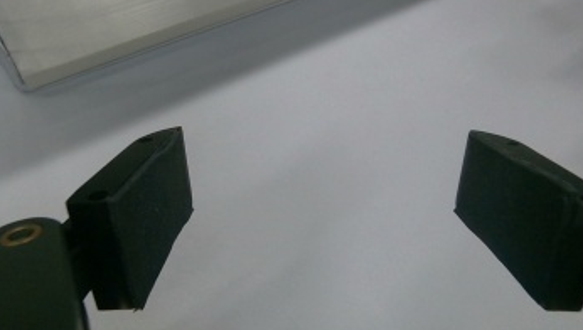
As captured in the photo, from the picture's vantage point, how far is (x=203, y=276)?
16.8 centimetres

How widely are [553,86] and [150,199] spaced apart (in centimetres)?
29.9

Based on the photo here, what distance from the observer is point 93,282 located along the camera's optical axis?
2.96 inches

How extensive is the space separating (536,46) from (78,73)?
12.99 inches

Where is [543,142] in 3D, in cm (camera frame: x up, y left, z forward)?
(1.5, -16.8, 23.8)

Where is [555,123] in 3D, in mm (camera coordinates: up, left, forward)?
(29, -184, 248)

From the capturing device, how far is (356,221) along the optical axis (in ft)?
0.63

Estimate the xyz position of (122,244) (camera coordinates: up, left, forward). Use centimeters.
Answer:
(-1.6, 3.3, 7.3)

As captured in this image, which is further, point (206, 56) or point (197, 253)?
point (206, 56)

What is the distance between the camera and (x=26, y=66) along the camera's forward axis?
7.64 inches

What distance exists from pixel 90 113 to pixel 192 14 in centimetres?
8.7

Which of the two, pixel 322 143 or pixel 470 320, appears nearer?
pixel 470 320

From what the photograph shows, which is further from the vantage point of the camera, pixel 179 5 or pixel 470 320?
pixel 179 5

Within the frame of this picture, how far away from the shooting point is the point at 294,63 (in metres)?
0.24

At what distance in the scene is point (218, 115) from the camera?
8.34 inches

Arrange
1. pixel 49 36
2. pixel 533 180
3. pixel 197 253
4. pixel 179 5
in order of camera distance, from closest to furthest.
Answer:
pixel 533 180, pixel 197 253, pixel 49 36, pixel 179 5

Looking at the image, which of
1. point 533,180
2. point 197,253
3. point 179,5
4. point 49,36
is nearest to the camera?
point 533,180

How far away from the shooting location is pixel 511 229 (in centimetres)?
8.6

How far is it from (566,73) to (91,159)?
0.34 m

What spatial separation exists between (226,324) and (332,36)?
0.645 feet

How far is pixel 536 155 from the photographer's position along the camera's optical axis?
0.09 meters

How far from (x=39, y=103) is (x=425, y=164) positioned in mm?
218

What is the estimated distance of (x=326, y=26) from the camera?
261 mm
